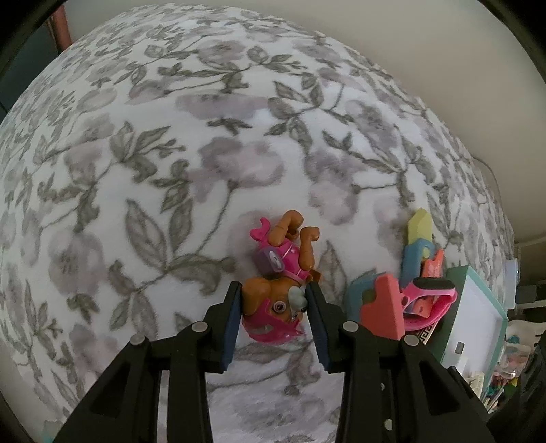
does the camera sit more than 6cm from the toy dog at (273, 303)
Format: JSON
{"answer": true}

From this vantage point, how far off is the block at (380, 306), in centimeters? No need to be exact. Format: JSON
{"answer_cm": 13}

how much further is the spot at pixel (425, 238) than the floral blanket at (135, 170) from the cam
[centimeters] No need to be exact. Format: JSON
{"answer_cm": 3}

